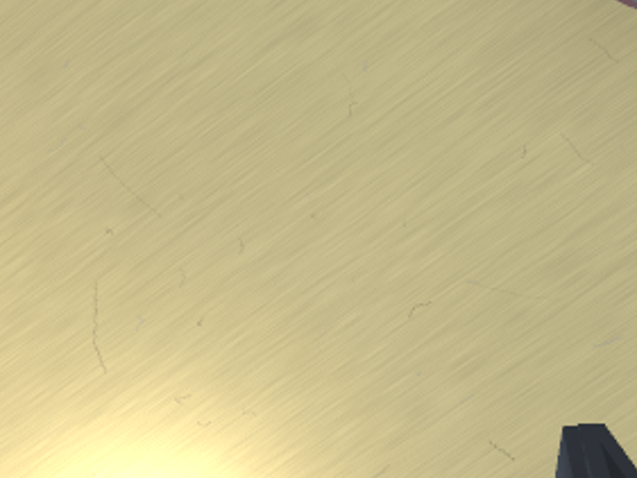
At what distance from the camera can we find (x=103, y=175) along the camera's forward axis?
29.8cm

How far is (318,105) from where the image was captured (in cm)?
29.2

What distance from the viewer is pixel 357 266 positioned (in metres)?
0.298

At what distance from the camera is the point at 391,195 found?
0.295 m

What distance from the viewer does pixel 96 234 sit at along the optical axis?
30.0 centimetres

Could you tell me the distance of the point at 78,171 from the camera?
298 millimetres

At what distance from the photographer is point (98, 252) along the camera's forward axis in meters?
0.301

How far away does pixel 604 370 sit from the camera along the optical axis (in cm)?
29.9

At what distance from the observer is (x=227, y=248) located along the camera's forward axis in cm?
29.9
